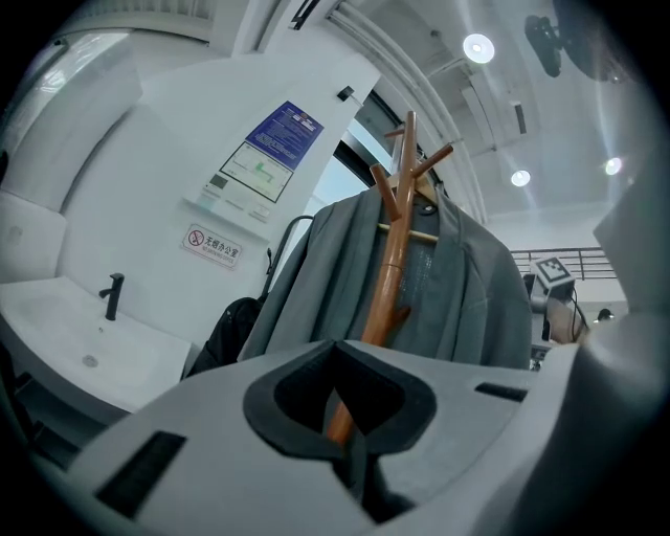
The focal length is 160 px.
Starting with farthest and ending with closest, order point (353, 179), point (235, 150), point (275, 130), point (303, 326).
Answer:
point (353, 179) > point (275, 130) > point (235, 150) > point (303, 326)

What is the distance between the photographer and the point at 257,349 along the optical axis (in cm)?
28.0

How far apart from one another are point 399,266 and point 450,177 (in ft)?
14.674

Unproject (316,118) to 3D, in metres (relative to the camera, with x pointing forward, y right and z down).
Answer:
(0.802, -0.110, -0.950)

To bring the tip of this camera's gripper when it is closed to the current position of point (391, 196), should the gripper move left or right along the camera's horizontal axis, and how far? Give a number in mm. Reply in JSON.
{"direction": "right", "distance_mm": 79}

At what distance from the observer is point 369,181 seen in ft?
5.280

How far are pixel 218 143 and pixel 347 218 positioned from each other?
0.744 metres

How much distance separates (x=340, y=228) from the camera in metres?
0.315

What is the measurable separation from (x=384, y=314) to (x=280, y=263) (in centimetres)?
59.2

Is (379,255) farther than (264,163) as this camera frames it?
No

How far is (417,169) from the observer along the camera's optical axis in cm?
24.9

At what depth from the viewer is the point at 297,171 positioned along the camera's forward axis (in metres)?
0.742

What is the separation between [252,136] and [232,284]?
0.716m

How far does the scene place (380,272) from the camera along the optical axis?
21.9cm

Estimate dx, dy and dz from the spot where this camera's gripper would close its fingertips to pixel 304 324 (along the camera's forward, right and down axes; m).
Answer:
(0.145, -0.058, 0.048)

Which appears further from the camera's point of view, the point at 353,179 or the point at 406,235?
the point at 353,179

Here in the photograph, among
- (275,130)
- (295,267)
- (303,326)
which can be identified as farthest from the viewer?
(275,130)

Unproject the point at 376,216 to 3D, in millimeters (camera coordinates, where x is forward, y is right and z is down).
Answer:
(293, 83, -94)

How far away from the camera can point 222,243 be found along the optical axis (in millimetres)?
576

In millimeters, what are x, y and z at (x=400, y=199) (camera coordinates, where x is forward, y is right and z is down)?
(243, 113, -110)

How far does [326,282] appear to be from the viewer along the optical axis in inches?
11.13

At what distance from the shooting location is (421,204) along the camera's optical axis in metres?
0.267

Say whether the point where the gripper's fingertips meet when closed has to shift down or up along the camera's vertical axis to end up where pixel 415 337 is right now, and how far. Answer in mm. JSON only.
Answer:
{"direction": "down", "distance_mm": 50}

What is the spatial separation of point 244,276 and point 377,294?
24.14 inches

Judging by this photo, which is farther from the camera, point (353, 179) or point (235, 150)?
point (353, 179)

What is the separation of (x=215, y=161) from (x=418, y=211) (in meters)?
0.800

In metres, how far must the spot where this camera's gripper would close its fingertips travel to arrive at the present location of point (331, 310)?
0.174
